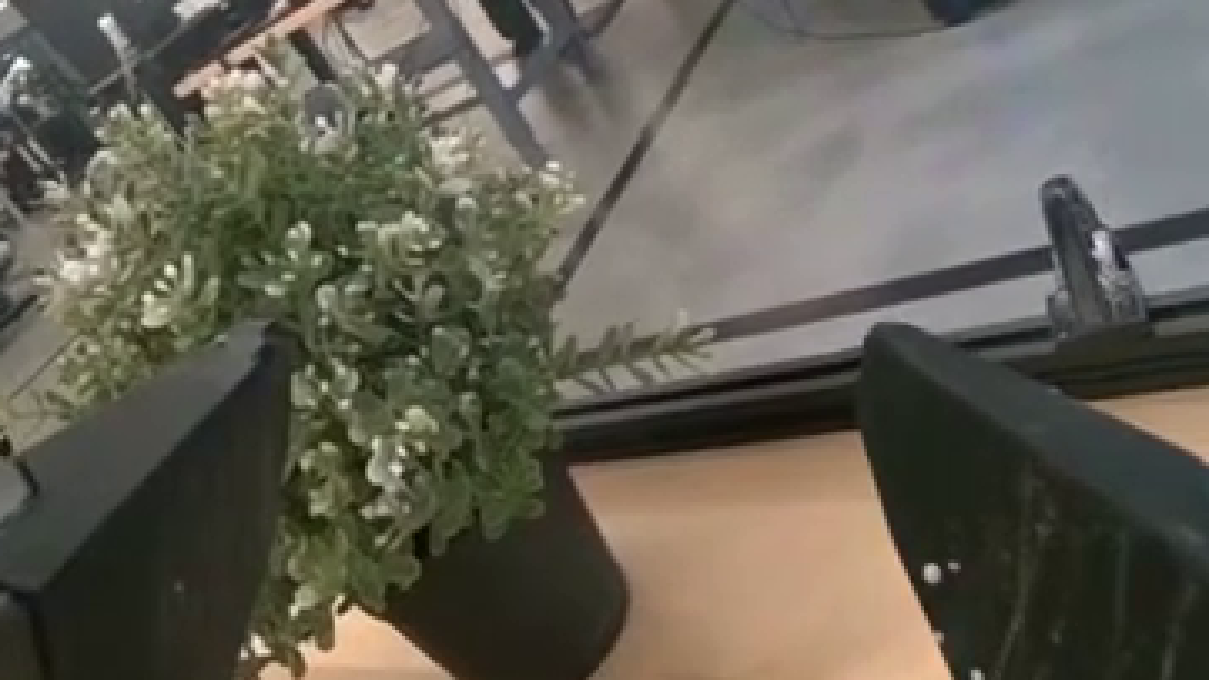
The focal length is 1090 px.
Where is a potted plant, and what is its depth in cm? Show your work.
Pixel: (400, 262)
Edges: (368, 610), (383, 71)
Size in pixels = √((383 − 368)² + (610 − 71)²) = 539 px
Actual size ≈ 15.0 cm
Distance = focal length × actual size / size in pixels = 1090 × 15.0 / 539 = 30.3 cm
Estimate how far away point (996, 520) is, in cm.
8.4
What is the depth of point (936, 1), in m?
2.08
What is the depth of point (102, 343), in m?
0.29
